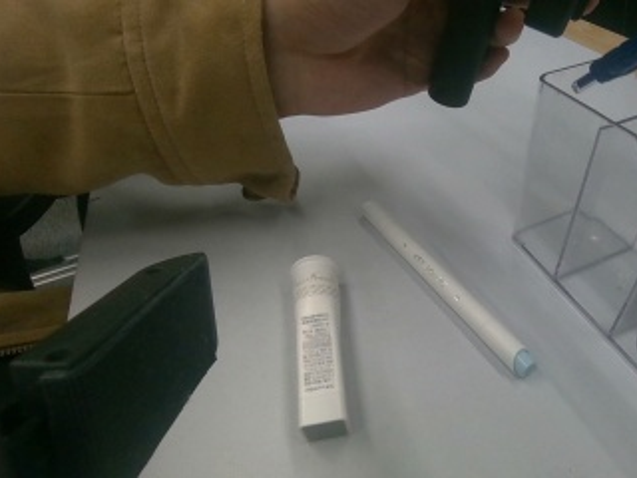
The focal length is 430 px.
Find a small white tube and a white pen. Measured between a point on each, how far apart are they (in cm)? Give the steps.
Small white tube: at (323, 421), depth ≈ 17.2 cm
White pen: at (500, 339), depth ≈ 20.4 cm
Offset across the image ≈ 8.3 cm
Depth offset = 20.4 − 17.2 = 3.2 cm
Distance = √(offset across the image² + depth offset²) = √(8.3² + 3.2²) = 8.9 cm
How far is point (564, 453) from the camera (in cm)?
17.7
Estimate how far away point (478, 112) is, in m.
0.385
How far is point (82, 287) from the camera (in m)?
0.260
